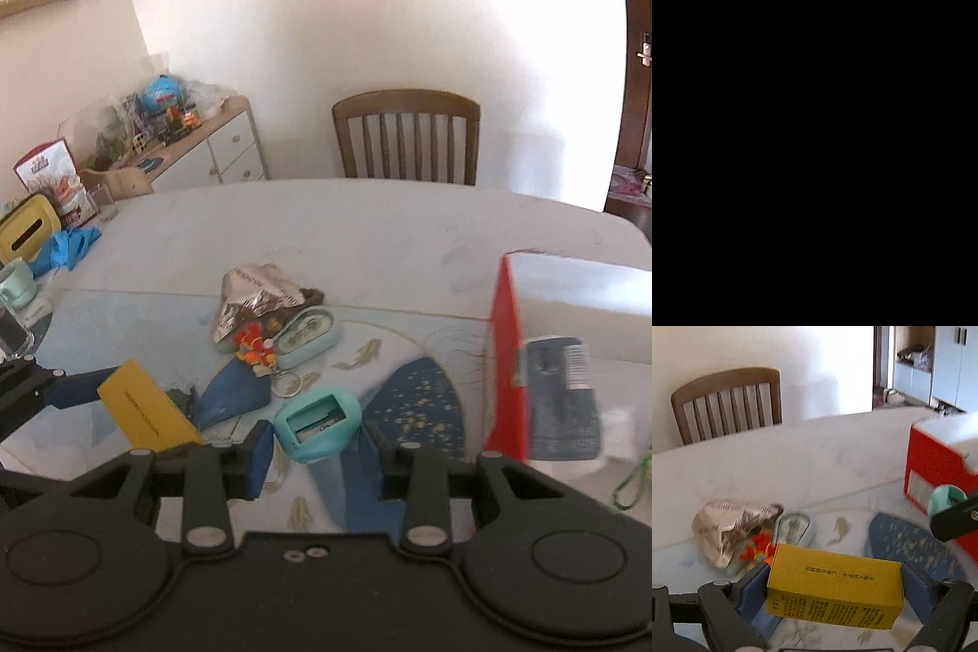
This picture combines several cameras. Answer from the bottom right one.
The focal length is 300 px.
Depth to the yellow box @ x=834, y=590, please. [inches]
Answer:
approximately 5.4in
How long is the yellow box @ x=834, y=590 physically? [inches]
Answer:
approximately 2.6in
